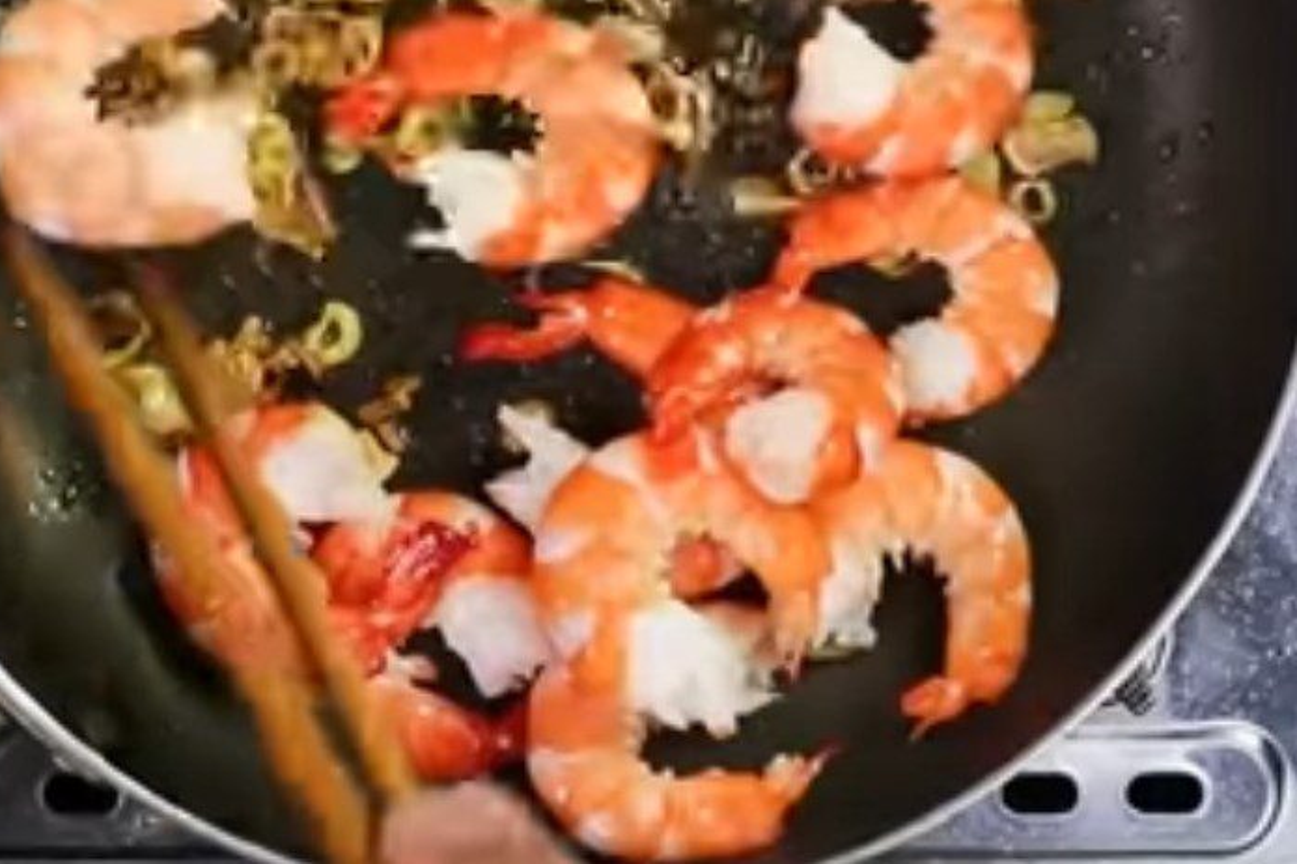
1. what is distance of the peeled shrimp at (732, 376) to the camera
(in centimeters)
~105.3 centimeters
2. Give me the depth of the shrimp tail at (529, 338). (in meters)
~1.063 meters
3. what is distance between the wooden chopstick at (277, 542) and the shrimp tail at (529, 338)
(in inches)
~2.3 inches
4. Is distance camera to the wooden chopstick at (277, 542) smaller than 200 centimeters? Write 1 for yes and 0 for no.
1
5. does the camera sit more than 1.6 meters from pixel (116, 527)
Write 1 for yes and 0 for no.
0
